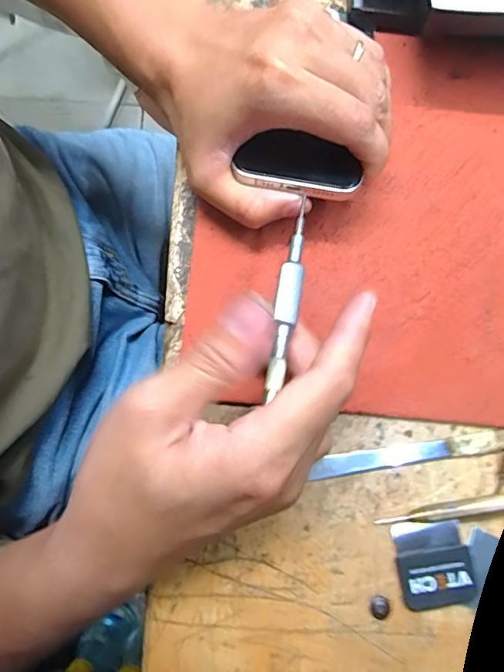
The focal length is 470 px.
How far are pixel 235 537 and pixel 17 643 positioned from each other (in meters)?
0.103

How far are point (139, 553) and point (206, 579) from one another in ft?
0.229

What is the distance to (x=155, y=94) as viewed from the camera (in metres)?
0.263

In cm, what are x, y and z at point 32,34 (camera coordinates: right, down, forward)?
(-52.0, -71.6, 110.7)

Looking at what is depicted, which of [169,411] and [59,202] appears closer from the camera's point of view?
[169,411]

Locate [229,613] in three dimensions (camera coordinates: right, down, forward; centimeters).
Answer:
(-1.1, 13.8, 23.1)

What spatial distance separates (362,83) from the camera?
0.752 feet

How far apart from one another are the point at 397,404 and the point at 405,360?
0.025 metres

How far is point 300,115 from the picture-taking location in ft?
0.720

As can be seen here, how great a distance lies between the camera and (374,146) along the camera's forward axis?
23.3cm

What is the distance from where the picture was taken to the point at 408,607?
235 mm

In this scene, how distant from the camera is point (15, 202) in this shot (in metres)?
0.333

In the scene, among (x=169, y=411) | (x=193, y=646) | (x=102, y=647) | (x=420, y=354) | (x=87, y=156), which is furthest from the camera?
(x=102, y=647)

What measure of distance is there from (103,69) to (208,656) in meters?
1.244

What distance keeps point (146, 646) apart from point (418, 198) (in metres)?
0.287

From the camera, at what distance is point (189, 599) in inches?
9.13

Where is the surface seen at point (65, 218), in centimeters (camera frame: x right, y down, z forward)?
(-15.6, -9.8, 39.0)

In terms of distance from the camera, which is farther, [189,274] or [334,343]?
[189,274]

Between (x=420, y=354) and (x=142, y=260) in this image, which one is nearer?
(x=420, y=354)

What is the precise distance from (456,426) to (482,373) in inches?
1.30

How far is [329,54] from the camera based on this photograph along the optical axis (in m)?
0.222

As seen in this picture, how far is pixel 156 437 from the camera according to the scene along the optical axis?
174 millimetres

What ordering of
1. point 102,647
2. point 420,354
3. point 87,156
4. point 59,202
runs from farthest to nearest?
point 102,647 > point 87,156 > point 59,202 > point 420,354
